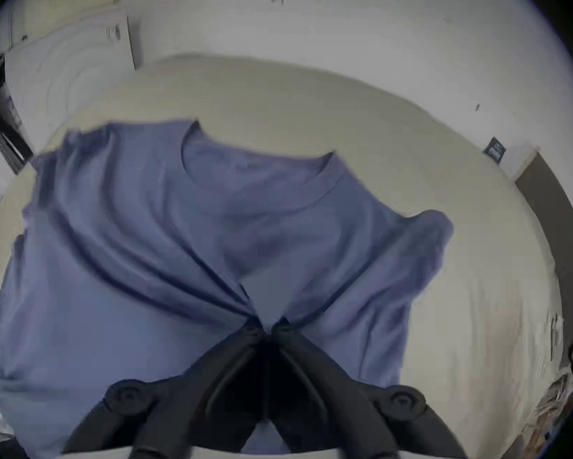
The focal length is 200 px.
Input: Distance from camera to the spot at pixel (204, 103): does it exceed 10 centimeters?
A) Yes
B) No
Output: A) Yes
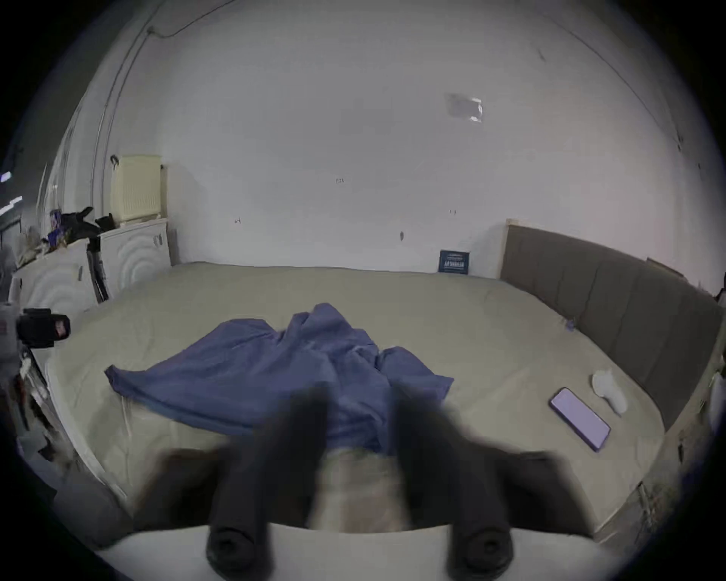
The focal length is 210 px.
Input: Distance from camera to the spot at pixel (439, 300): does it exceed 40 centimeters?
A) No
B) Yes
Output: B) Yes
